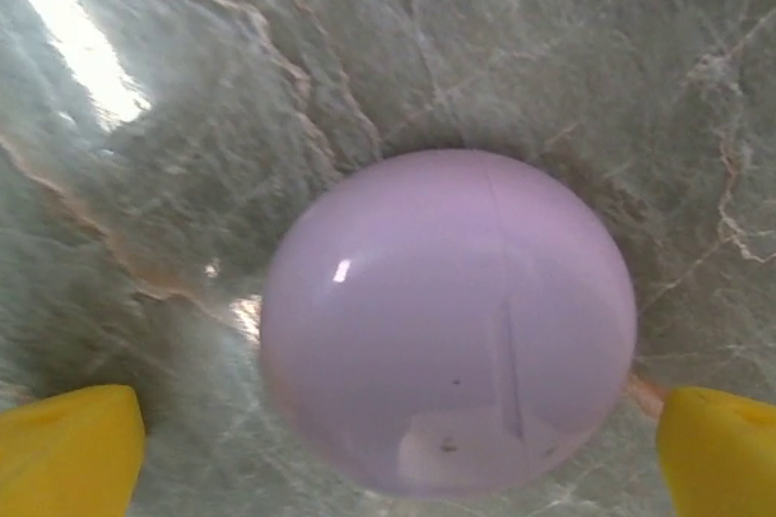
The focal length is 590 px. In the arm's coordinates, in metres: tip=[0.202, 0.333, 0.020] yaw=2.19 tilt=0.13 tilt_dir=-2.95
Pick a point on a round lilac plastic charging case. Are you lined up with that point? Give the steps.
Round lilac plastic charging case: pixel (447, 313)
Spot straight below the gripper: (401, 413)
Gap right in the image ≈ 0.005 m
Gap up in the image ≈ 0.026 m
Image right, in the arm's axes = (cos(yaw), sin(yaw)) = (cos(2.19), sin(2.19)) = (-0.580, 0.814)
Image up, in the arm's axes = (-sin(yaw), cos(yaw)) = (-0.814, -0.580)
Move = gap right × image right + gap up × image up = 0.005 × (-0.580, 0.814) + 0.026 × (-0.814, -0.580) = (-0.024, -0.011) m
Goal = tip + move = (0.202, 0.333) + (-0.024, -0.011) = (0.178, 0.322) m
Distance to move = √((-0.024)² + (-0.011)²) = 0.026 m
Lined up (within 0.02 m)? 0.026 ≥ 0.02, so no
